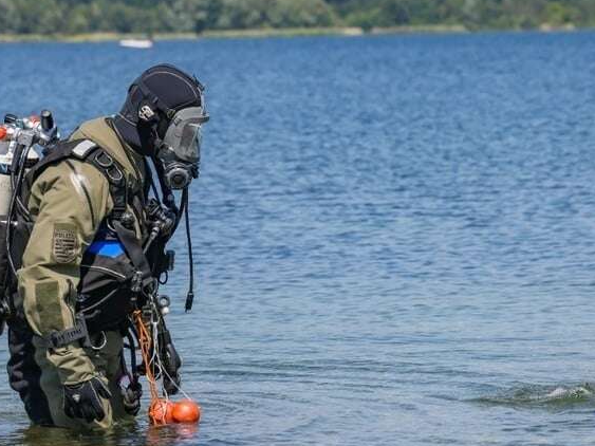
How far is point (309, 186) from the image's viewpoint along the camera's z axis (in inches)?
2254

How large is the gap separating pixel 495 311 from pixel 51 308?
13.6 m

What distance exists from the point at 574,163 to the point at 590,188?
10.8 meters

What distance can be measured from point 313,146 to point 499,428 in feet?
191

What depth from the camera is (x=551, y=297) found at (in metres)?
32.2

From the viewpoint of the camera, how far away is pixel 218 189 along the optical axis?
5774 centimetres

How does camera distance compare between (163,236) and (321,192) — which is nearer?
(163,236)

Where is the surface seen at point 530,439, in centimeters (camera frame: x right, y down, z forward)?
(142, 132, 2041)

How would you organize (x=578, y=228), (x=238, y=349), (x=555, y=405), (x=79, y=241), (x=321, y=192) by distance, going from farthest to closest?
(x=321, y=192)
(x=578, y=228)
(x=238, y=349)
(x=555, y=405)
(x=79, y=241)

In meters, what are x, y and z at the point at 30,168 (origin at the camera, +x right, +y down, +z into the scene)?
(-1.44, -0.29, 18.06)

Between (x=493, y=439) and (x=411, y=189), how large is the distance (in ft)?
114

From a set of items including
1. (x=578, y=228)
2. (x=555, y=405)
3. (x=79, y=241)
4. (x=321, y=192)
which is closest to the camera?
(x=79, y=241)

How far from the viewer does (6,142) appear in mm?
18541

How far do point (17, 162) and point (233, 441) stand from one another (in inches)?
119

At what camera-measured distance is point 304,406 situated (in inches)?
896

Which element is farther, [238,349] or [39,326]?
[238,349]

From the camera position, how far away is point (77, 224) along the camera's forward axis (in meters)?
17.3

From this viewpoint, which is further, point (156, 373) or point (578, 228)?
point (578, 228)

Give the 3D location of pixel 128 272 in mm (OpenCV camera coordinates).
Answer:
(-913, 265, 18062)

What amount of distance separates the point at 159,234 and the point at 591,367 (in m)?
7.95

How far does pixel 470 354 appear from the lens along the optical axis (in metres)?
26.4

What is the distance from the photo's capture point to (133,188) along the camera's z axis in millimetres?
18039

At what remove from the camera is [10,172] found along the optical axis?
18.3 metres
